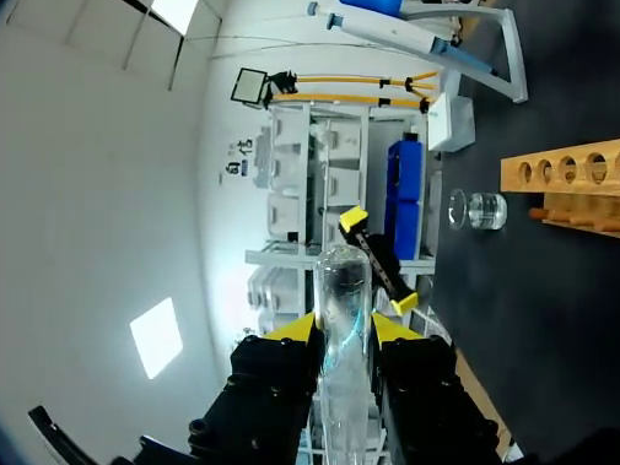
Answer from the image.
Pixel 280,297 vs pixel 506,366: how much deeper into the scene is the first?
About 175.8 centimetres
Pixel 454,88 vs pixel 554,298: how much deeper into the scene is the first?
About 23.8 centimetres
Pixel 219,264 vs pixel 130,308: how much deeper into the scene is the first?
About 102.9 centimetres
What's the camera's distance to pixel 289,346?
About 9.7 centimetres
Between pixel 454,88 and pixel 219,264, what's the distance?
About 265.7 centimetres
